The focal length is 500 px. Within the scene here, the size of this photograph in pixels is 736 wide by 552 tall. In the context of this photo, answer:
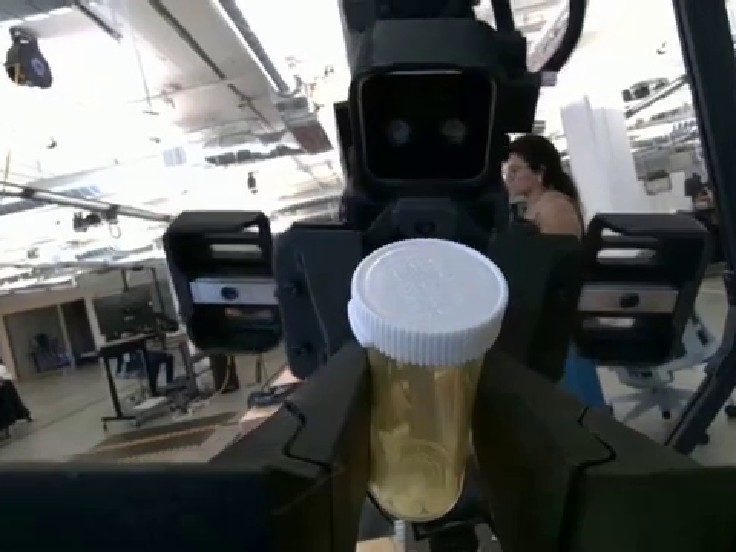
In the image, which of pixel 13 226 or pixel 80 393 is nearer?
pixel 13 226

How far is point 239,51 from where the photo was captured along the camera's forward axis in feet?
12.984

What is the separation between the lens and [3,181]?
4.204 meters

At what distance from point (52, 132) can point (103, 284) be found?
5.346ft

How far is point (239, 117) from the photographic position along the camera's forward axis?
4801 millimetres

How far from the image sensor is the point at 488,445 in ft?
0.287

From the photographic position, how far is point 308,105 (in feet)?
14.768

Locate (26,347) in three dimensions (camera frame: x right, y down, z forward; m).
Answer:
(-3.402, 0.712, 5.008)

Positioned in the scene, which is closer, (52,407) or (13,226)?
(13,226)

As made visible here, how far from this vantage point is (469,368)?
8.8 cm

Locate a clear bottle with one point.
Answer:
(423, 384)

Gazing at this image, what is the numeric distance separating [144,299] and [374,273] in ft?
18.433

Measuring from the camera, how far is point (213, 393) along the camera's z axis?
5372mm

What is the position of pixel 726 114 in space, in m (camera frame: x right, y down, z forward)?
(0.339, -0.153, 0.457)

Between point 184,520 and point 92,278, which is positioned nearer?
point 184,520

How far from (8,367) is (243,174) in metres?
2.994

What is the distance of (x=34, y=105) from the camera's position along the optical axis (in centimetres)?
372.6

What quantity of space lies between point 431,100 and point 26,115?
4.607m
